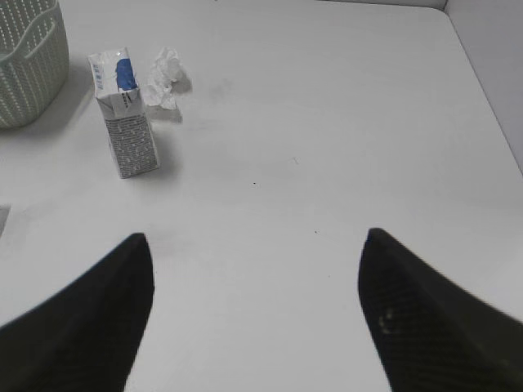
How far is the tissue @ (166, 73) from where the fingertips are?
Answer:
Around 38.6 centimeters to the tissue @ (166, 73).
How far left or right should I steer the arm to line up with the basket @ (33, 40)?
Answer:
22.3 centimeters left or so.
I'm the arm. In my wrist camera, how far is the basket above or below where I'm pointing?
Answer:
A correction of 3.3 centimeters up.
If the hand keeps moving straight where it points, how far until the fingertips are level with the basket?
Answer:
34.2 centimeters ahead.
